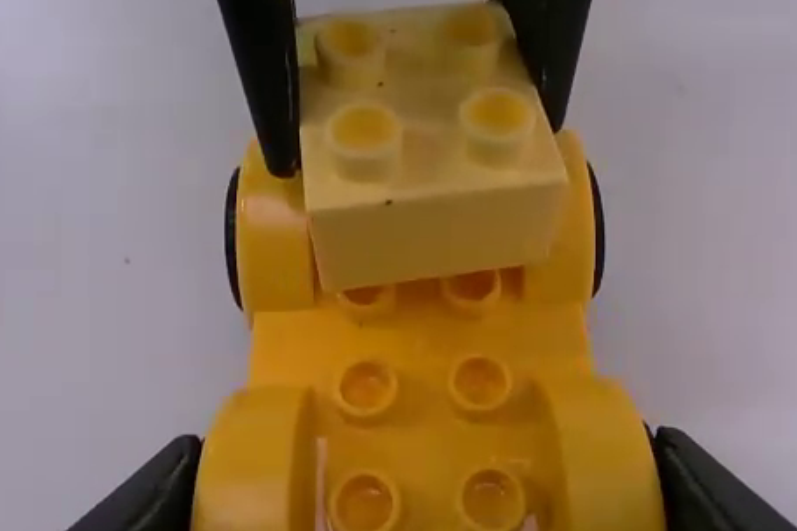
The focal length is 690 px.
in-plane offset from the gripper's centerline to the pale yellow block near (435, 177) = Right 0.0 centimetres, up 4.0 centimetres.
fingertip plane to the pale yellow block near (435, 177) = 1.1 centimetres.
